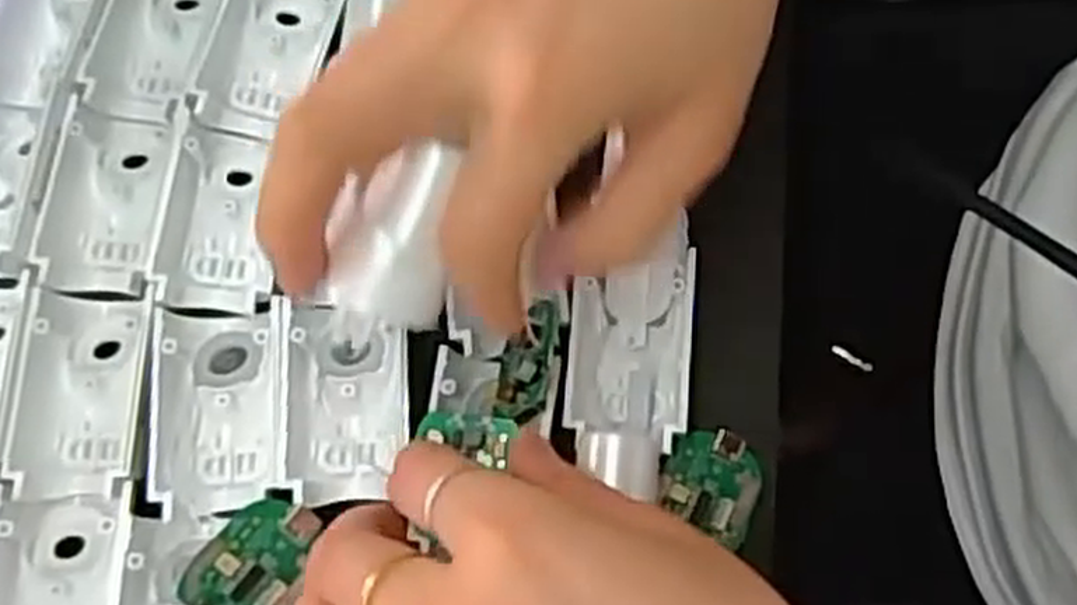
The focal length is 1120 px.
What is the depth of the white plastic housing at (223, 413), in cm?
31.3
